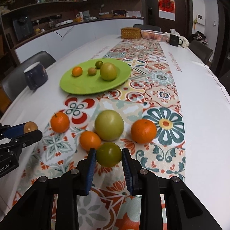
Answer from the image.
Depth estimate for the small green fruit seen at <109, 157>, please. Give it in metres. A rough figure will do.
Approx. 0.11m.
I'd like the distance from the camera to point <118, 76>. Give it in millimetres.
Approx. 294mm.
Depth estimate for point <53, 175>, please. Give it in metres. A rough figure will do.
Approx. 0.14m.
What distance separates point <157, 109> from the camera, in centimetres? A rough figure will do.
Approx. 22cm.
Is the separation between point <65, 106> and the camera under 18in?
Yes.
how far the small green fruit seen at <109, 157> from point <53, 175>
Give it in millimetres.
Approx. 116mm.
